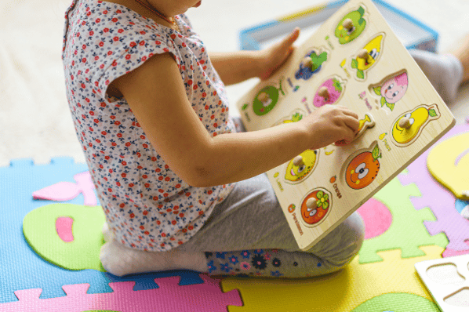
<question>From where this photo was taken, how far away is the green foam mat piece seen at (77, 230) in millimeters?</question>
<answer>~874 millimetres</answer>
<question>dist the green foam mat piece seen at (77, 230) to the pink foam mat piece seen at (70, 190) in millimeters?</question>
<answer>~79 millimetres</answer>
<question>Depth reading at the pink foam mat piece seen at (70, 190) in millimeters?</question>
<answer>~931 millimetres</answer>
